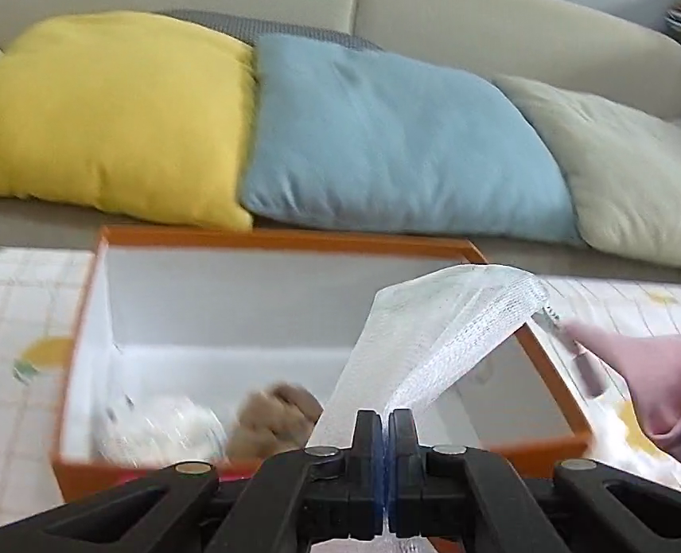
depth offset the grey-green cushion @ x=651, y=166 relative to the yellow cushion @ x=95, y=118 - 15.5 cm
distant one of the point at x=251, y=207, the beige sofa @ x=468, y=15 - the beige sofa @ x=468, y=15
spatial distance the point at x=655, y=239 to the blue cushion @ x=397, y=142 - 36.3 cm
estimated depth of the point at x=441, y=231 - 68.6 cm
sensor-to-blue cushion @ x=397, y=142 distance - 67.7 cm
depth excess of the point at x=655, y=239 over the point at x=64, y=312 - 21.1 cm
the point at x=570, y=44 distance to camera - 128.2 cm
